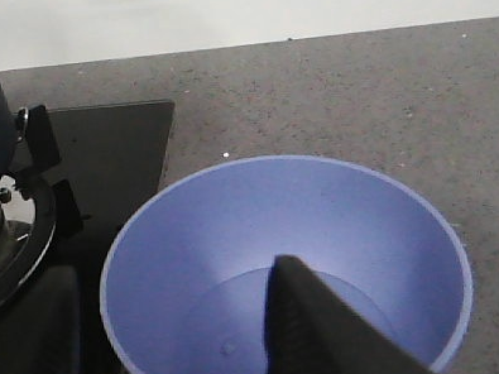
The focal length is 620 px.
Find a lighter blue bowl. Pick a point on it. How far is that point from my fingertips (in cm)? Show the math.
Where the fingertips would meet: pixel (177, 305), depth: about 11.7 cm
Lighter blue bowl: pixel (185, 276), depth: about 32.5 cm
Forward = object depth - fingertip depth = 32.5 - 11.7 = 20.8 cm
Right of the fingertips: about 0.5 cm
Down from the fingertips: about 4.1 cm
Straight-line distance = sqrt(forward^2 + right^2 + down^2) = sqrt(20.8^2 + 0.5^2 + 4.1^2) = 21.2 cm
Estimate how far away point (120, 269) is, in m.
0.280
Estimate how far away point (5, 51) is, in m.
0.628
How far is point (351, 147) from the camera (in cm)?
44.1
